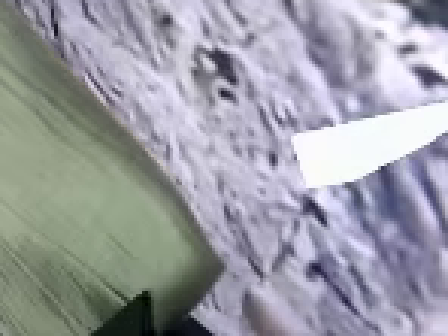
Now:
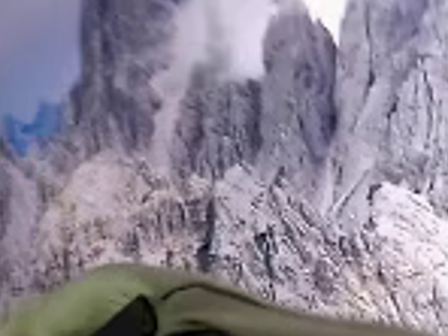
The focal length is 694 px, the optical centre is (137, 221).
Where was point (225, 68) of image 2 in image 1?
out of view
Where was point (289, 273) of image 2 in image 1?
out of view
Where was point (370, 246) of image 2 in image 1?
out of view
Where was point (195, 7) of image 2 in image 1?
out of view
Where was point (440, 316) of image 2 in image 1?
out of view
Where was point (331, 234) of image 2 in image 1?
out of view
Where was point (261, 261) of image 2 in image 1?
out of view
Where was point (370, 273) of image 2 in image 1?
out of view
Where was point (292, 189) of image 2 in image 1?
out of view
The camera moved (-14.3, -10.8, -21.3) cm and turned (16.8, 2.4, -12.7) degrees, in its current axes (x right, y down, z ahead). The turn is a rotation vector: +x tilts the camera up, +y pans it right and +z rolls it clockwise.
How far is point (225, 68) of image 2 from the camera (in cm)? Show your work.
In image 1: out of view, so can't triangulate
Estimated depth ≈ 49.7 cm
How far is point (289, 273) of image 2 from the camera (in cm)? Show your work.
In image 1: out of view, so can't triangulate
Estimated depth ≈ 44.4 cm
